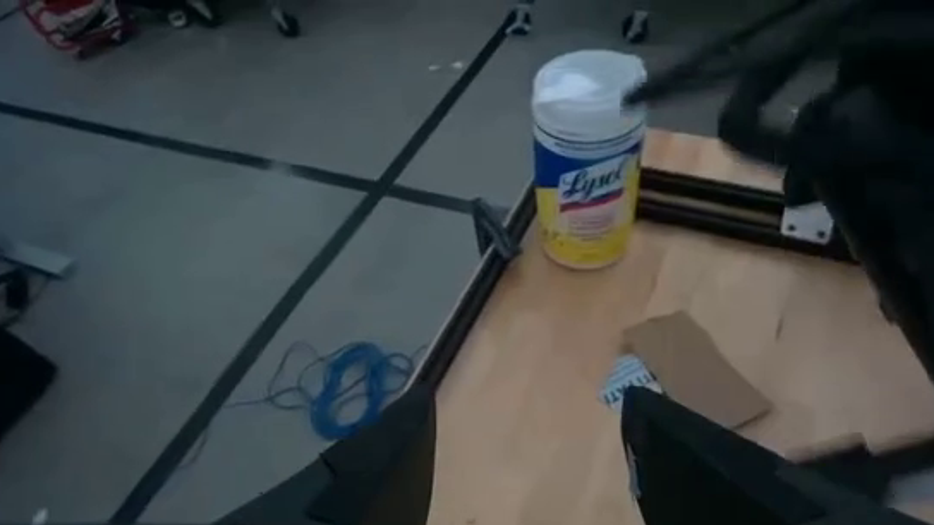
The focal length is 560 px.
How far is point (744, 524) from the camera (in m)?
0.07
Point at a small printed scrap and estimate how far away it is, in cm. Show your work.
Location: (632, 366)
Edges: (601, 400), (646, 370)
Size in pixels = √((646 - 601)² + (400 - 370)²) = 54 px
Real size ≈ 5.4 cm
Distance from the camera = focal length · real size / size in pixels = 560 · 5.4 / 54 = 56.0 cm
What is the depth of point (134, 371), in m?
1.75
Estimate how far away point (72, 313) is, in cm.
194.4
